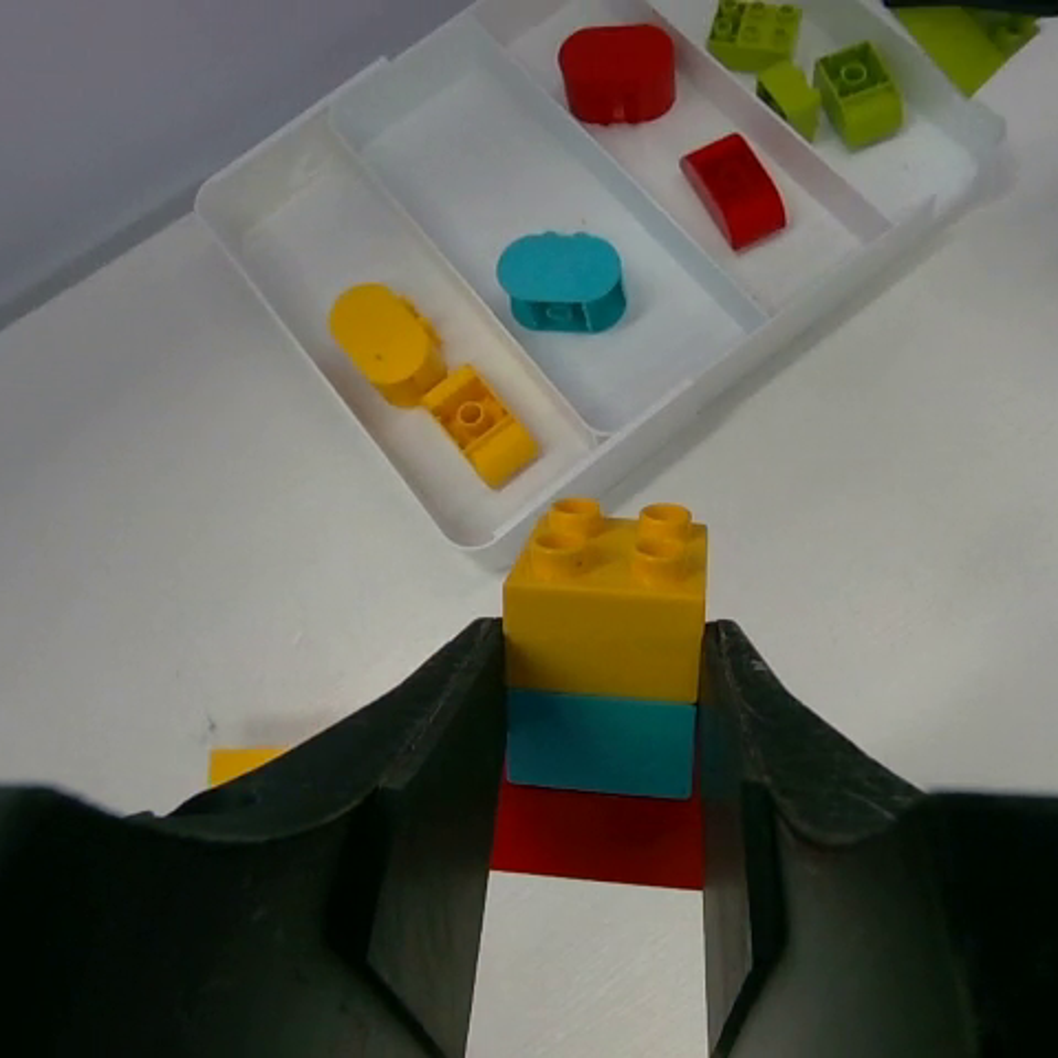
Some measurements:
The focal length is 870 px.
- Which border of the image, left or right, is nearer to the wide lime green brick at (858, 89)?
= right
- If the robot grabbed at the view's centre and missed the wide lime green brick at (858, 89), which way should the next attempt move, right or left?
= right
